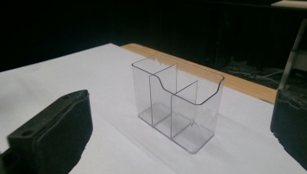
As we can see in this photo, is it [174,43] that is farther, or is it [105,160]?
[174,43]

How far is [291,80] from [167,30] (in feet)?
4.227

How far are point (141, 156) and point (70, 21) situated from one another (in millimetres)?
1178

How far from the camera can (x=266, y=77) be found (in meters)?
1.803

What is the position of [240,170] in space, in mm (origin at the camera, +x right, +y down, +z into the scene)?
(112, 108, 238)

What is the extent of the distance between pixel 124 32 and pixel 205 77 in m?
1.356

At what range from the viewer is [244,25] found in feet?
6.161

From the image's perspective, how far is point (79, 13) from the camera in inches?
48.14

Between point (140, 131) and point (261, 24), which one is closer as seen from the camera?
point (140, 131)

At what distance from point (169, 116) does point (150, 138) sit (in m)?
0.056

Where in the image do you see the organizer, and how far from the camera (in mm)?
(177, 103), 243 mm

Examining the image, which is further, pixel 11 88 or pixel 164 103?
pixel 11 88

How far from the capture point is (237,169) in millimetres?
240

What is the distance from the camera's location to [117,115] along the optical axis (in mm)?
348

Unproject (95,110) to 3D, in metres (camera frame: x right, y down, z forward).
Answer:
(-0.110, 0.045, 0.363)

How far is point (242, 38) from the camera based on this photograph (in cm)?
194.6

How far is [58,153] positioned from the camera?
0.067m

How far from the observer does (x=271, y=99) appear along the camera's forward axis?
388mm
